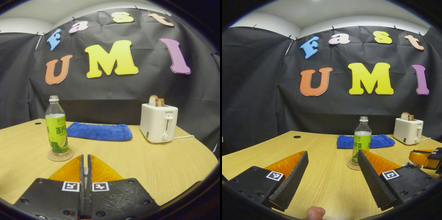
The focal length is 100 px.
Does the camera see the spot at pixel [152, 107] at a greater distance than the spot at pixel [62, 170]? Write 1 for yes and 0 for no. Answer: 1
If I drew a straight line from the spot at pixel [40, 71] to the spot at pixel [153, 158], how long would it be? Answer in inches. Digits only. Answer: 47.2
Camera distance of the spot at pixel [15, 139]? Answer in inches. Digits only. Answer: 11.7
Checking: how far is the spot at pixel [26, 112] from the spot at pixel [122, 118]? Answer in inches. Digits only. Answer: 40.2
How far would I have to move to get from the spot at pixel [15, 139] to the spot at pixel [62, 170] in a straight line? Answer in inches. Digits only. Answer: 18.2
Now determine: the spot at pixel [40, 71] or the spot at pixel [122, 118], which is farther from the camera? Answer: spot at pixel [40, 71]
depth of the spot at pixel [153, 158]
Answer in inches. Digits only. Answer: 10.5
